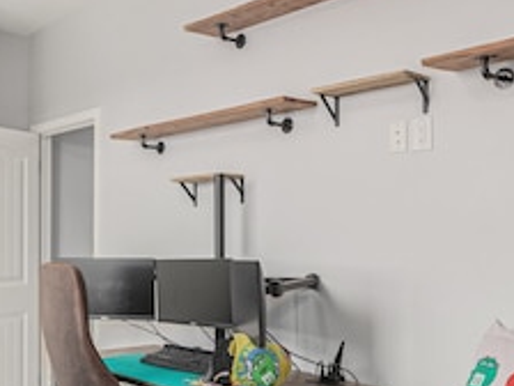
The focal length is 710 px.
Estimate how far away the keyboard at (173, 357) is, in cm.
322.9
